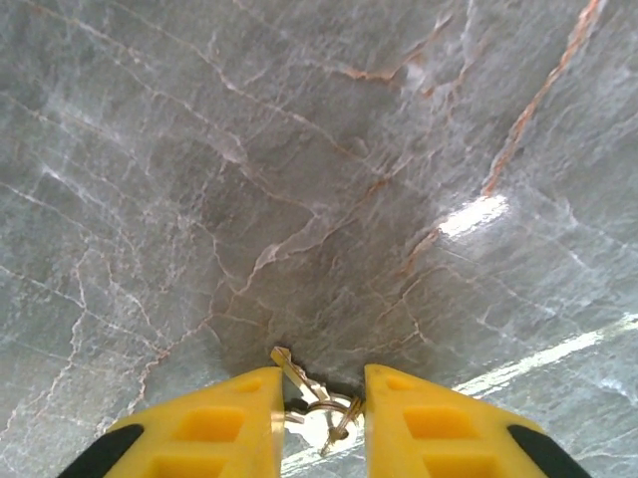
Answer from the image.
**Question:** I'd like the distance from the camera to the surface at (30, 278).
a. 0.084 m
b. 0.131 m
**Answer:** a

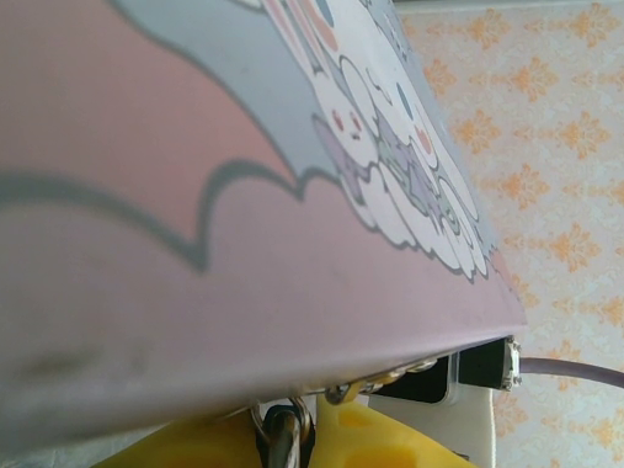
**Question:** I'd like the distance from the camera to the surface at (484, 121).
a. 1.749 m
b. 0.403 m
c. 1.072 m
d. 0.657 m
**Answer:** d

